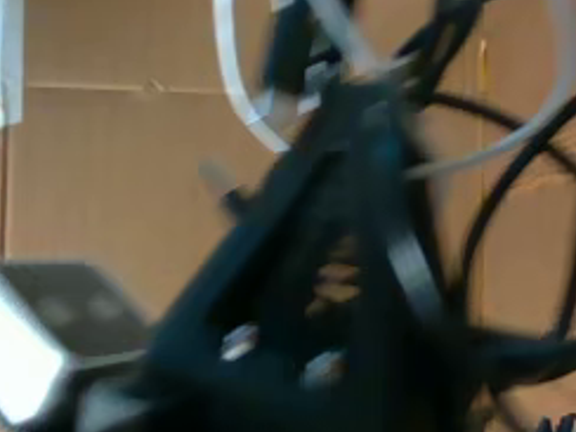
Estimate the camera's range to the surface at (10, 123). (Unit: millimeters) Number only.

952

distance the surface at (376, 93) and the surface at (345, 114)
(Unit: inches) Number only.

0.3

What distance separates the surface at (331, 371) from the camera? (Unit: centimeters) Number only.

15.3

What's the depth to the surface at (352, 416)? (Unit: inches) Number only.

5.7

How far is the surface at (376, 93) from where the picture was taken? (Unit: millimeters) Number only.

167

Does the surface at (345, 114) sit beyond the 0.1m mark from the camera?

Yes

